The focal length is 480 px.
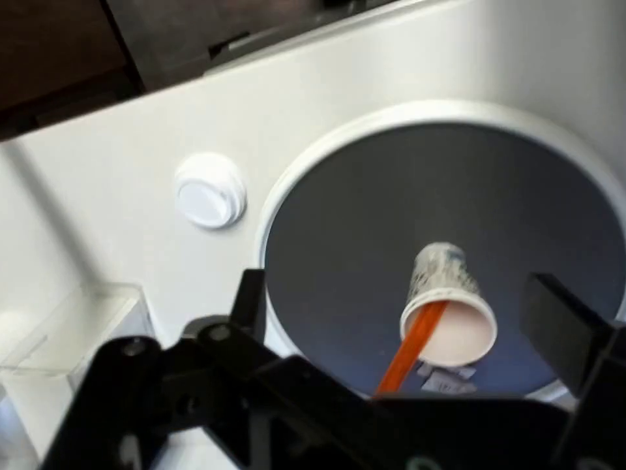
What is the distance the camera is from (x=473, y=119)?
48.2cm

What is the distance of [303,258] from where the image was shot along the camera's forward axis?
0.60 m

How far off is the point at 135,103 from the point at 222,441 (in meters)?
0.52

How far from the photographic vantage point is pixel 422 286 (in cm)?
48.8

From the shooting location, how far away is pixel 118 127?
0.57 m

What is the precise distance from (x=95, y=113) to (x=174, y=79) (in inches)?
38.37

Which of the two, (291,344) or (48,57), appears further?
(48,57)

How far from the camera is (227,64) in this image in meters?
0.54

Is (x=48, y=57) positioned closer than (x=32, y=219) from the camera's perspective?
No

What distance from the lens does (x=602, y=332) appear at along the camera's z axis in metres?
0.13

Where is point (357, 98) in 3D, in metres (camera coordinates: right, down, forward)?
(0.047, -0.146, 0.512)

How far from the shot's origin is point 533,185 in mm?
510

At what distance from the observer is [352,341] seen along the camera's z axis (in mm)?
652

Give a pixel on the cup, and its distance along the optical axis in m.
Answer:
(443, 275), 0.497 m

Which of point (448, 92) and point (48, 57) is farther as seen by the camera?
point (48, 57)

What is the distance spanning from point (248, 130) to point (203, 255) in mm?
192

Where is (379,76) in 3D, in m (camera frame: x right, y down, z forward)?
(0.069, -0.164, 0.498)

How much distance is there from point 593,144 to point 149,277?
22.60 inches
